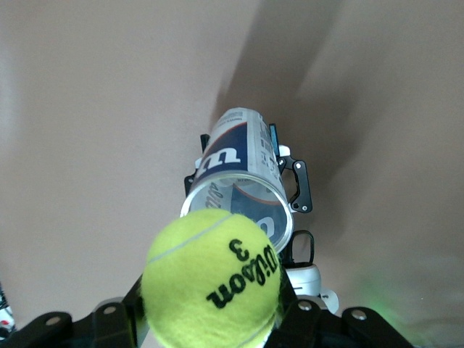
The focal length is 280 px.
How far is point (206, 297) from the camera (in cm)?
10.9
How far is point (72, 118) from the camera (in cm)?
36.8
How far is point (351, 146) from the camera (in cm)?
37.6
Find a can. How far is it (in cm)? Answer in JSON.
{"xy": [237, 179], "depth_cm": 17.0}
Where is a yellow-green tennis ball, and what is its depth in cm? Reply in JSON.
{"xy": [210, 286], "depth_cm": 11.0}
